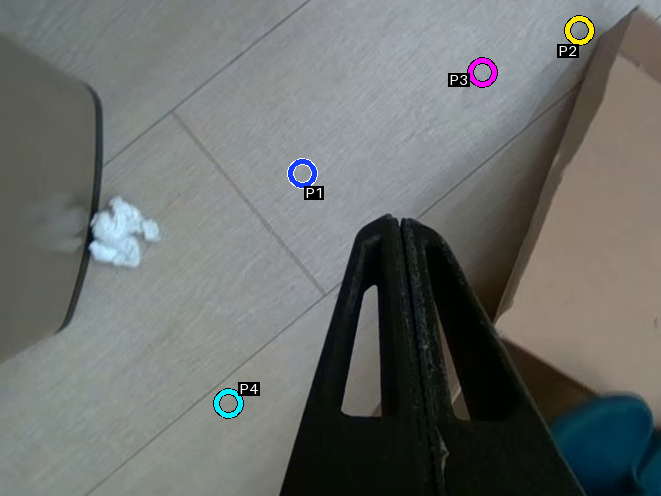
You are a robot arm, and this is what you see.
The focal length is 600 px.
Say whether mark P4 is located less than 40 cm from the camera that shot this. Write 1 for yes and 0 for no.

0

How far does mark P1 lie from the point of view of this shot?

54.4 cm

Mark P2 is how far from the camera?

55.2 cm

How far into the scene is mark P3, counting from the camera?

54.8 cm

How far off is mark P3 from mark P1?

19.1 cm

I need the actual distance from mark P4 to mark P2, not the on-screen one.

47.8 cm

